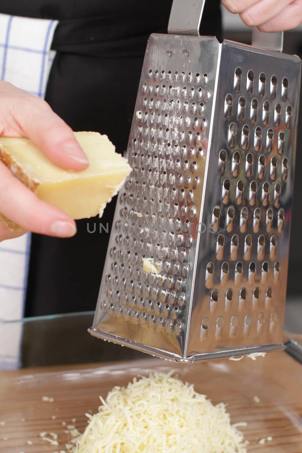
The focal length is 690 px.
- Checking: how far is the grater handle located at (267, 40) from my camera right now? I need it in cm. No need to be exact. Return JSON.
- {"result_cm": 48}
- Which is farther out, pixel (83, 359) or pixel (186, 81)? Return JSON.
- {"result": "pixel (83, 359)"}
- Work out how far pixel (89, 230) is from the camera's viewpoint. I need it in cm. No need to be exact. Return JSON.
- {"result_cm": 62}
- Camera-to-pixel (205, 272) range? I need it in cm. No need to be exact. Return JSON.
- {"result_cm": 44}
